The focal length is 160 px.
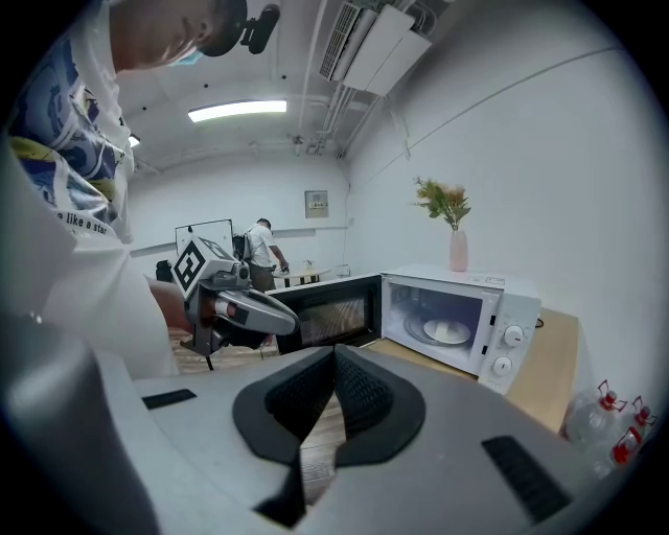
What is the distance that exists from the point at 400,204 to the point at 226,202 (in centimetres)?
280.5

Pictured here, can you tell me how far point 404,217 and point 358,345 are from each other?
159.0 centimetres

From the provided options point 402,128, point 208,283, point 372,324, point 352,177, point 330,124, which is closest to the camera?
point 208,283

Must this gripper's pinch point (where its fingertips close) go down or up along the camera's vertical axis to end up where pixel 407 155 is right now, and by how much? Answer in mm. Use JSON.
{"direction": "up", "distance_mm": 1244}

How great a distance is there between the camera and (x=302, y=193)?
9.089 feet

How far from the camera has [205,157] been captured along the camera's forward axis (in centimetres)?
209.8

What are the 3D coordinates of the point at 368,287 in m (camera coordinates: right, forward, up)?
(0.100, 0.477, -0.069)

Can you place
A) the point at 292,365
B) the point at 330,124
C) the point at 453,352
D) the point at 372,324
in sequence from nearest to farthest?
1. the point at 292,365
2. the point at 453,352
3. the point at 372,324
4. the point at 330,124

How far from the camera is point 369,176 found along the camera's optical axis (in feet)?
7.28

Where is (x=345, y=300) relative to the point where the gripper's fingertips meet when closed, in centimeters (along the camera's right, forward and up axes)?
(3.5, 34.7, -4.9)

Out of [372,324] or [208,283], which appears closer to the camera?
[208,283]

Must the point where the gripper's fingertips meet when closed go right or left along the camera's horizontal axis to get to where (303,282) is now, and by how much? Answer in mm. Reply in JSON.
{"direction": "left", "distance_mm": 543}

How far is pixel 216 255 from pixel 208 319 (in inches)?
3.31

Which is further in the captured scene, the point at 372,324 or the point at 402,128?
the point at 402,128

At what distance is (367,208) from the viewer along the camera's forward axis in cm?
241.2

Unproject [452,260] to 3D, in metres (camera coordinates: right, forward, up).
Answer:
(0.354, 0.419, 0.015)

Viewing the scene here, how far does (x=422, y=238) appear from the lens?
1445 millimetres

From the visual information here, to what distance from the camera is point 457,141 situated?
869 millimetres

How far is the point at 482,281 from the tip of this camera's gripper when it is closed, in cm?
38.9

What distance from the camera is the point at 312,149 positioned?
261.1 cm

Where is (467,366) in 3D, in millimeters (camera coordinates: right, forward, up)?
(332, 289, -254)

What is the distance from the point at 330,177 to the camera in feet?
9.47

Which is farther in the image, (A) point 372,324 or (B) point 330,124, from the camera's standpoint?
(B) point 330,124

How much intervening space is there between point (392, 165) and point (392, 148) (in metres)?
0.22

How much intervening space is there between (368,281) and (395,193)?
1.68 meters

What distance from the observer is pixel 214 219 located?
2.34m

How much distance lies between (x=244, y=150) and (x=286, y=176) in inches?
37.72
